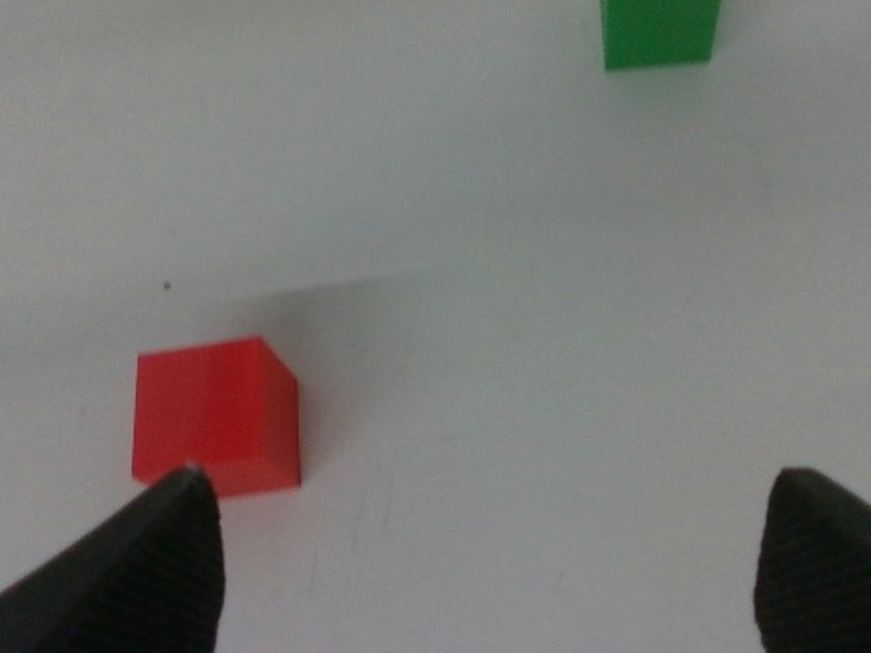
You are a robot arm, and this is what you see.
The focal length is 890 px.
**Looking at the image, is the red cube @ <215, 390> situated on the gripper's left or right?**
Left

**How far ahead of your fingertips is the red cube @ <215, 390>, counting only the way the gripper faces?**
~20.4 centimetres

